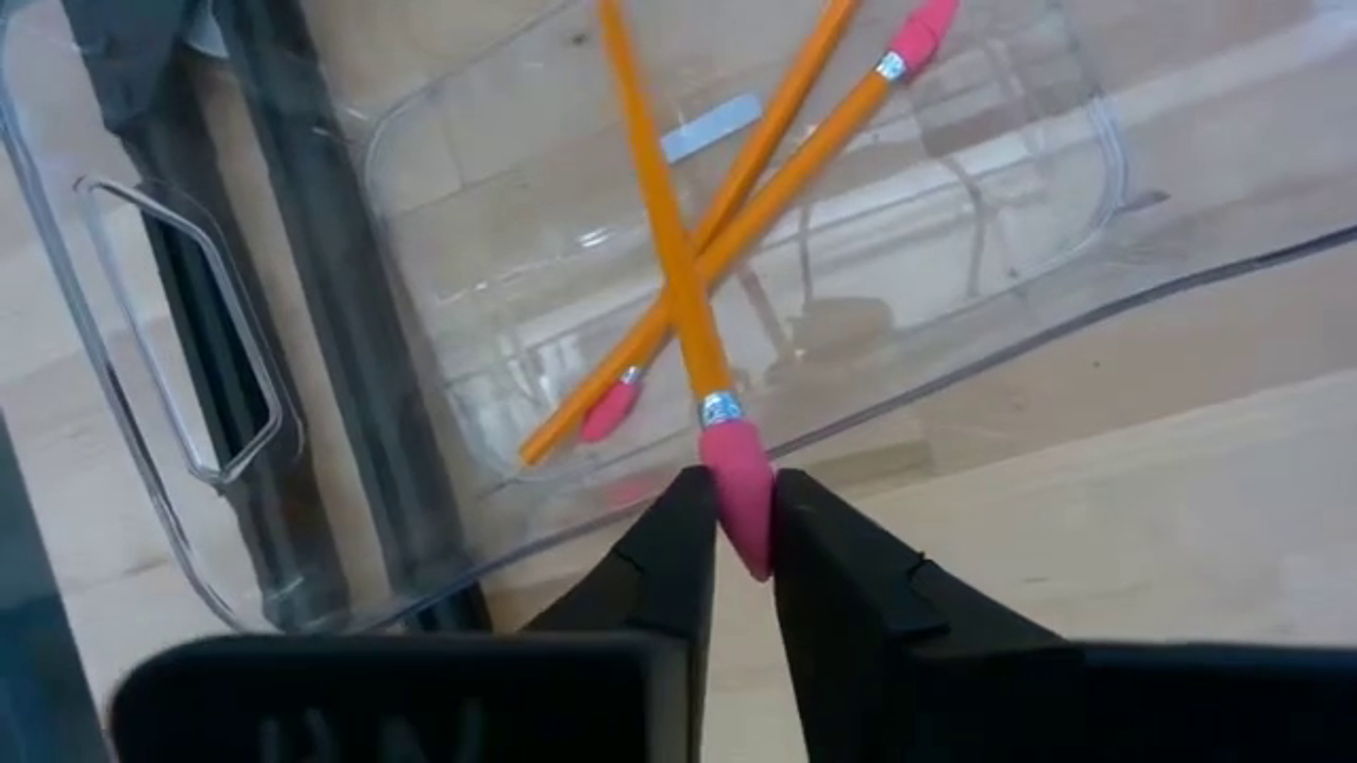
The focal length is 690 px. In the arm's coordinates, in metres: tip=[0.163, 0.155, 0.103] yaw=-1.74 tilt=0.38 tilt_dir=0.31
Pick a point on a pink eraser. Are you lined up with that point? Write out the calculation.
Pink eraser: at (605, 416)
Spot straight below the gripper: (783, 442)
Gap right in the picture ~ -0.061 m
Gap up in the picture ~ 0.008 m
Picture right, in the arm's axes = (cos(yaw), sin(yaw)) = (cos(-1.74), sin(-1.74)) = (-0.168, -0.986)
Picture up, in the arm's axes = (-sin(yaw), cos(yaw)) = (0.986, -0.168)
Move = gap right * picture right + gap up * picture up = -0.061 * (-0.168, -0.986) + 0.008 * (0.986, -0.168) = (0.018, 0.059) m
Goal = tip + move = (0.163, 0.155) + (0.018, 0.059) = (0.181, 0.214) m
Distance to move = sqrt(0.018**2 + 0.059**2) = 0.062 m
Lined up (within 0.02 m)? 0.062 >= 0.02, so no
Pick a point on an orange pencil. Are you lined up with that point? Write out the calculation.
Orange pencil: at (743, 469)
Spot straight below the gripper: (783, 442)
Gap right in the picture ~ 0.000 m
Gap up in the picture ~ 0.007 m (measured in the arm's xy plane; from this camera angle, the point appears below the landing spot)
Picture right, in the arm's axes = (cos(yaw), sin(yaw)) = (cos(-1.74), sin(-1.74)) = (-0.168, -0.986)
Picture up, in the arm's axes = (-sin(yaw), cos(yaw)) = (0.986, -0.168)
Move = gap right * picture right + gap up * picture up = 0.000 * (-0.168, -0.986) + 0.007 * (0.986, -0.168) = (0.007, -0.001) m
Goal = tip + move = (0.163, 0.155) + (0.007, -0.001) = (0.170, 0.154) m
Distance to move = sqrt(0.007**2 + (-0.001)**2) = 0.007 m
Lined up (within 0.02 m)? 0.007 < 0.02, so yes
